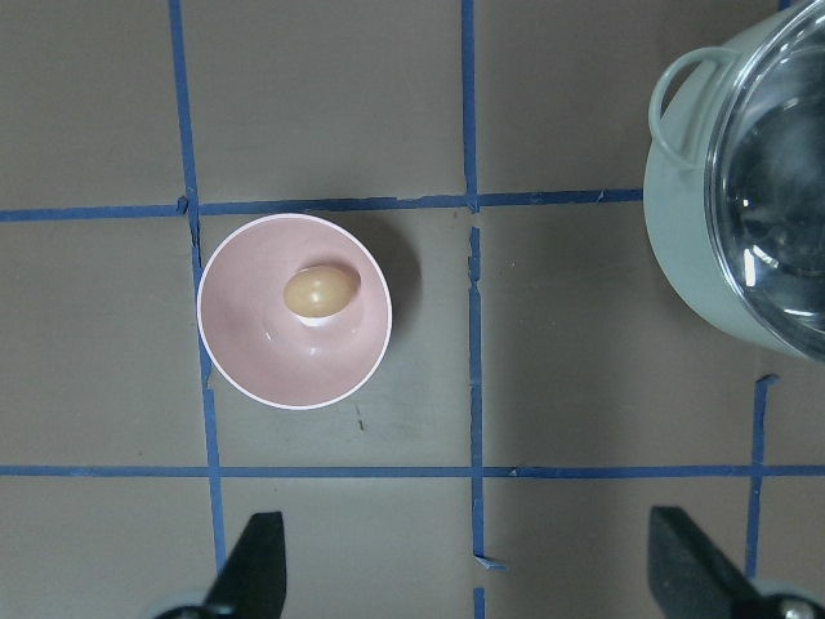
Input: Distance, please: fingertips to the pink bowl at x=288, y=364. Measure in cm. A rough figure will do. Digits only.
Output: 36
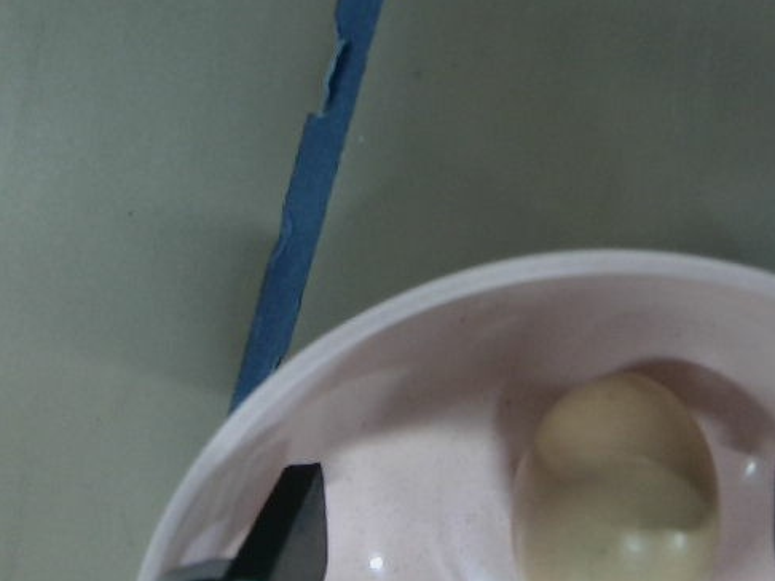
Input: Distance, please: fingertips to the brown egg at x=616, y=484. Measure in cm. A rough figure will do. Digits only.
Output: 2
